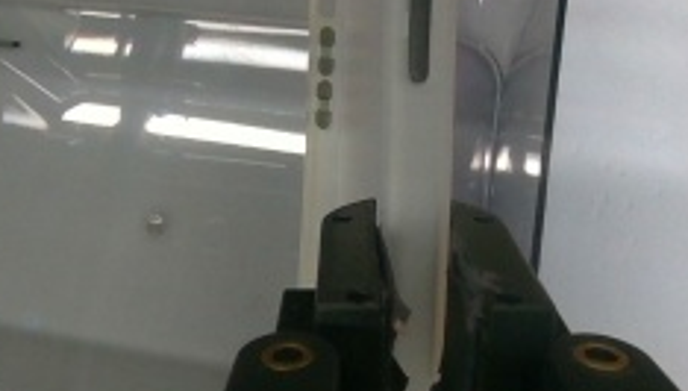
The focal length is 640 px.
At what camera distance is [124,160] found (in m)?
0.233

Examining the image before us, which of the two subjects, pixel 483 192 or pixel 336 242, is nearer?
pixel 336 242

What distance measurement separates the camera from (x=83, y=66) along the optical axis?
244 millimetres

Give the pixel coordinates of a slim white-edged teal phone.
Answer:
(389, 92)

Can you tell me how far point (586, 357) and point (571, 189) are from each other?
0.489 ft

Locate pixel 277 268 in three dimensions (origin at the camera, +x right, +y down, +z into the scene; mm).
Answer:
(-22, 25, 217)

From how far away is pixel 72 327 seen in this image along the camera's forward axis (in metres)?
0.220

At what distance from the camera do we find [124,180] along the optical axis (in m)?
0.231

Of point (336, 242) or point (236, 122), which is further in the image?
point (236, 122)

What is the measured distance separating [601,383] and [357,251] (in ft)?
0.122

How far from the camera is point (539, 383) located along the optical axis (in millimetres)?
74

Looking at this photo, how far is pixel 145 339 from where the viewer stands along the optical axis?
0.708 feet

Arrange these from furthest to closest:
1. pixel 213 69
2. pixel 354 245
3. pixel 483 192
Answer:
pixel 213 69, pixel 483 192, pixel 354 245

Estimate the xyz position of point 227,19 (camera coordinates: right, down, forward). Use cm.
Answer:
(-4.4, -6.6, 24.2)

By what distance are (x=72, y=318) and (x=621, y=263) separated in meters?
0.186

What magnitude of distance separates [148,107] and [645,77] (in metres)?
0.176

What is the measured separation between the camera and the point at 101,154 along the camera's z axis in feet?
0.770

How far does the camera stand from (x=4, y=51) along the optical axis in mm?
250
